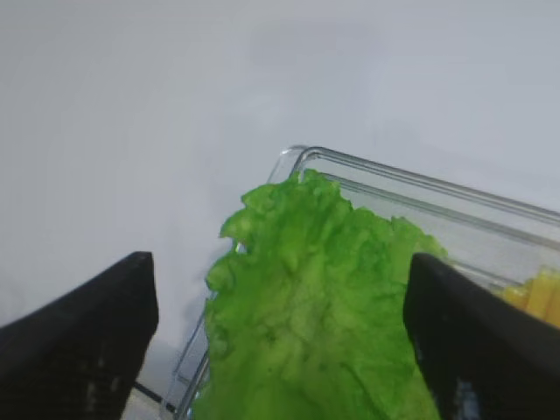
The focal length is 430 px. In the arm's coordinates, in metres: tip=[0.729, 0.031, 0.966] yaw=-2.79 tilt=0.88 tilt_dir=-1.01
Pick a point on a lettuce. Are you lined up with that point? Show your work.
Lettuce: at (308, 340)
Going straight down, the gripper lands at: (318, 327)
Gap right in the picture ≈ -0.005 m
Gap up in the picture ≈ -0.006 m
Picture right, in the arm's axes = (cos(yaw), sin(yaw)) = (cos(-2.79), sin(-2.79)) = (-0.939, -0.344)
Picture up, in the arm's axes = (-sin(yaw), cos(yaw)) = (0.344, -0.939)
Move = gap right · picture right + gap up · picture up = -0.005 · (-0.939, -0.344) + (-0.006) · (0.344, -0.939) = (0.003, 0.007) m
New position = tip + move = (0.729, 0.031) + (0.003, 0.007) = (0.732, 0.038) m
Length of the move = √(0.003² + 0.007²) = 0.008 m
Lined up (within 0.02 m)? 0.008 < 0.02, so yes
